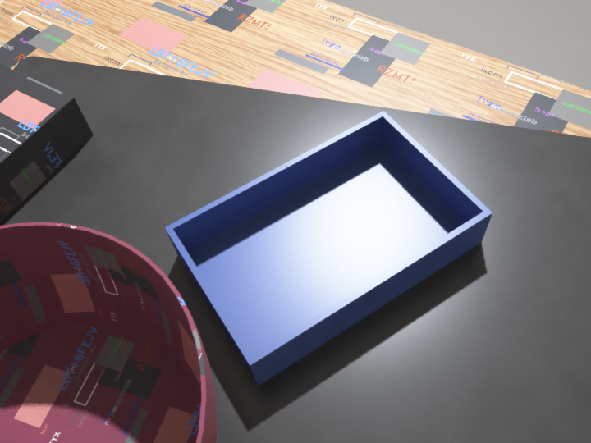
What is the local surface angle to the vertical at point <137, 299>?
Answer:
12°
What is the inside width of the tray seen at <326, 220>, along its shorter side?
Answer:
120 mm
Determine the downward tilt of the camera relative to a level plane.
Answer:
55°
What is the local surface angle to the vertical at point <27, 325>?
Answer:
19°
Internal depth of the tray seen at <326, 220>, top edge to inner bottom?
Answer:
36 mm
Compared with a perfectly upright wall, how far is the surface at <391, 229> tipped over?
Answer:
90°
